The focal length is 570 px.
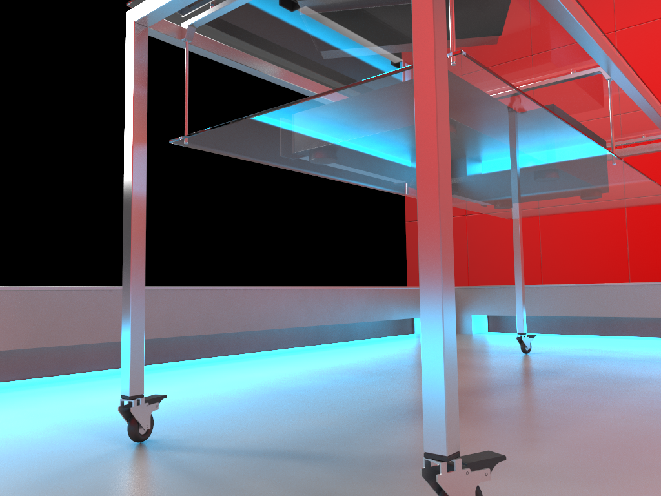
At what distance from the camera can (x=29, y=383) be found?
151cm

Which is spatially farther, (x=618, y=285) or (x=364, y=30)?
(x=618, y=285)

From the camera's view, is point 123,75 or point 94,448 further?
point 123,75

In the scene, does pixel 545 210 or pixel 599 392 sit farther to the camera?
pixel 545 210

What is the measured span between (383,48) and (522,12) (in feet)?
0.84

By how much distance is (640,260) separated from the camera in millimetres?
3245

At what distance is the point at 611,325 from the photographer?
277cm

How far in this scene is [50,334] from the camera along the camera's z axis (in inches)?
57.0

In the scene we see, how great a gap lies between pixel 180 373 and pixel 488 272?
2.64 metres

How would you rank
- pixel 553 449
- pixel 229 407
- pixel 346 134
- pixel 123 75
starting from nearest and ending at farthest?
pixel 553 449, pixel 346 134, pixel 229 407, pixel 123 75

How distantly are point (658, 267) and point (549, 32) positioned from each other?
2.64 meters

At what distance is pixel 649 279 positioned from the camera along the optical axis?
10.5 ft

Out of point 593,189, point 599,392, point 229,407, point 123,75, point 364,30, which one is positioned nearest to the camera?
point 364,30

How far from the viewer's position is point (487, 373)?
1.56 metres

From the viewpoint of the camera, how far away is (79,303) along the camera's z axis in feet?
4.96

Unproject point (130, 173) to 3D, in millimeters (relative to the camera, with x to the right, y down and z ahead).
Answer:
(-306, -114, 878)

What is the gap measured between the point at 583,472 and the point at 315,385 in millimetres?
779

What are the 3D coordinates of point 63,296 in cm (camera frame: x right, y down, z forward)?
(-69, 12, 148)

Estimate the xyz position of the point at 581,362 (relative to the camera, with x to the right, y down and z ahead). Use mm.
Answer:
(774, 354, 1768)

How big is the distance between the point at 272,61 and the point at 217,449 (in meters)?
0.73

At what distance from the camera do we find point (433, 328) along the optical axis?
528mm

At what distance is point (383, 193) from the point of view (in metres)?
4.06

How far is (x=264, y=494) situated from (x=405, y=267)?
3644 millimetres
